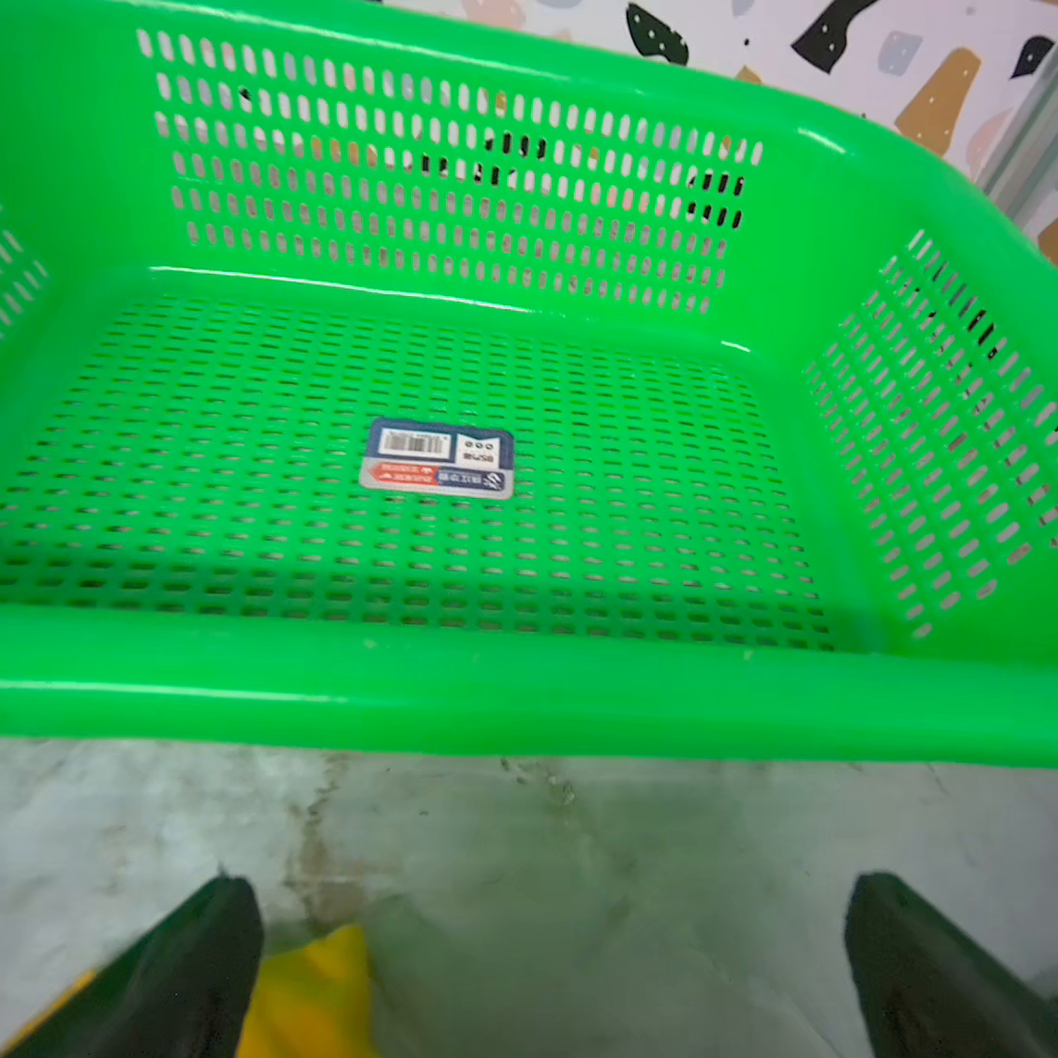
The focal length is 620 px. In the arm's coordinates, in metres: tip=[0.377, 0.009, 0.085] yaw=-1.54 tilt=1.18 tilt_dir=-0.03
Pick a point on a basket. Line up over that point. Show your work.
Basket: at (453, 681)
Going straight down, the gripper lands at: (516, 987)
Offset right in the picture ≈ -0.019 m
Offset up in the picture ≈ 0.020 m
Picture right, in the arm's axes = (cos(yaw), sin(yaw)) = (cos(-1.54), sin(-1.54)) = (0.031, -1.000)
Picture up, in the arm's axes = (-sin(yaw), cos(yaw)) = (1.000, 0.031)
Move = offset right × picture right + offset up × picture up = -0.019 × (0.031, -1.000) + 0.020 × (1.000, 0.031) = (0.019, 0.020) m
Goal = tip + move = (0.377, 0.009) + (0.019, 0.020) = (0.396, 0.029) m
Distance to move = √(0.019² + 0.020²) = 0.028 m
Already lined up (within 0.02 m)? 0.028 ≥ 0.02, so no
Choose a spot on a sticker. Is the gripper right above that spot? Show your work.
Sticker: at (439, 456)
Going straight down, the gripper lands at: (516, 987)
Offset right in the picture ≈ -0.039 m
Offset up in the picture ≈ 0.155 m
Picture right, in the arm's axes = (cos(yaw), sin(yaw)) = (cos(-1.54), sin(-1.54)) = (0.031, -1.000)
Picture up, in the arm's axes = (-sin(yaw), cos(yaw)) = (1.000, 0.031)
Move = offset right × picture right + offset up × picture up = -0.039 × (0.031, -1.000) + 0.155 × (1.000, 0.031) = (0.154, 0.044) m
Goal = tip + move = (0.377, 0.009) + (0.154, 0.044) = (0.531, 0.053) m
Distance to move = √(0.154² + 0.044²) = 0.160 m
Lined up (within 0.02 m)? 0.160 ≥ 0.02, so no
